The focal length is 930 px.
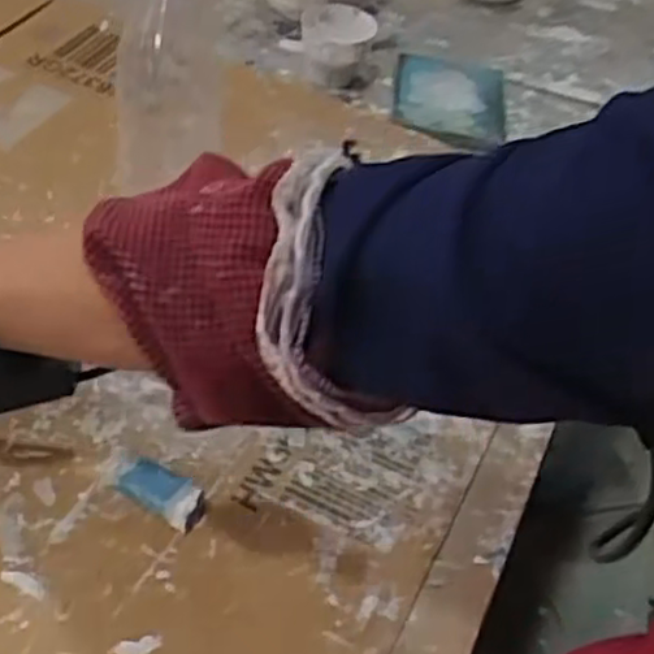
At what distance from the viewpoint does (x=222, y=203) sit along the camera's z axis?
34.2 centimetres

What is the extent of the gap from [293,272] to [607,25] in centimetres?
76.9

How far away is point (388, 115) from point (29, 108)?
288 mm

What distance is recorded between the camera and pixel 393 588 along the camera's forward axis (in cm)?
46.3

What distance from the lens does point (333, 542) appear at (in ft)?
1.56

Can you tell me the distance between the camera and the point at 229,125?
2.330ft

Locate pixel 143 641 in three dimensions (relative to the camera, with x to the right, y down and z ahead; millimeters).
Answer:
(-85, 146, 420)

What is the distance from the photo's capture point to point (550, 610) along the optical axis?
1.41 metres

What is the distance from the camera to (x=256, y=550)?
0.47 metres

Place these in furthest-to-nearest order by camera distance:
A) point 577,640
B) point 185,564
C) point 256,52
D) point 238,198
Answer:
1. point 577,640
2. point 256,52
3. point 185,564
4. point 238,198

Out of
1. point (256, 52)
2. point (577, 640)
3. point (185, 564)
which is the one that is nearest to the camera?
point (185, 564)

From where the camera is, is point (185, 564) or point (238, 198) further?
point (185, 564)

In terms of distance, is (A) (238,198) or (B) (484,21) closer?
(A) (238,198)

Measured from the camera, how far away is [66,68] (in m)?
0.75

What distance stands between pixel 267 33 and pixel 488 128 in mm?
235

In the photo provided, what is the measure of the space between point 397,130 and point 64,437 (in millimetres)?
398

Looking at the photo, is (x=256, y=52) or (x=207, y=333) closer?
(x=207, y=333)

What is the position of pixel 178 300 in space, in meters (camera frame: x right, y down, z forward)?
(-0.056, -0.010, 0.347)

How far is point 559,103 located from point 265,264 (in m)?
0.59

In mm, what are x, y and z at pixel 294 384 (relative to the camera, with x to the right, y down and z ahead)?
(-12, 21, 334)

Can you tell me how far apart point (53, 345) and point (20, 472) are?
4.24 inches

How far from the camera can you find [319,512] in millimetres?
489

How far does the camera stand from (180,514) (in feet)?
1.50
